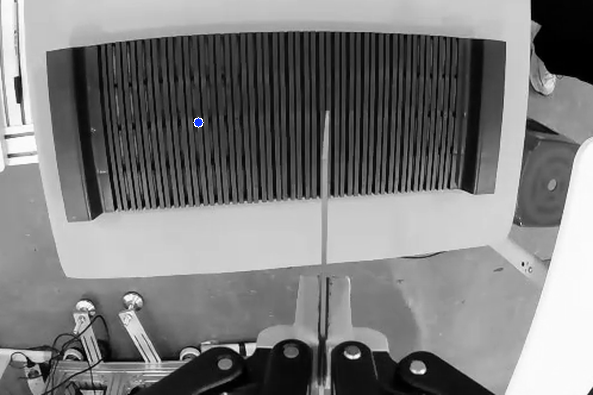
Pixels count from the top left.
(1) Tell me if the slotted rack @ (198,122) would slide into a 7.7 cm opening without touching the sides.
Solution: No
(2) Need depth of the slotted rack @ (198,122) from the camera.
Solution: 41.8 cm
